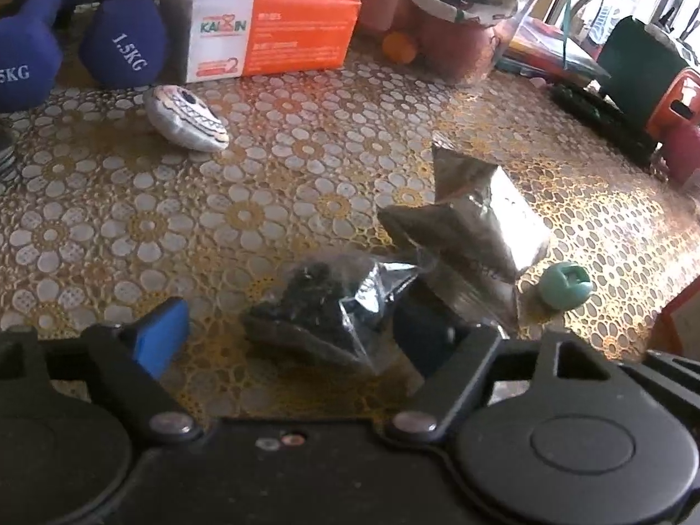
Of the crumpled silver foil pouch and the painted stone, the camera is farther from the painted stone.
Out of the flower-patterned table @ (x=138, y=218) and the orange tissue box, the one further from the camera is the orange tissue box.
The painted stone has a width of 1.1 in.
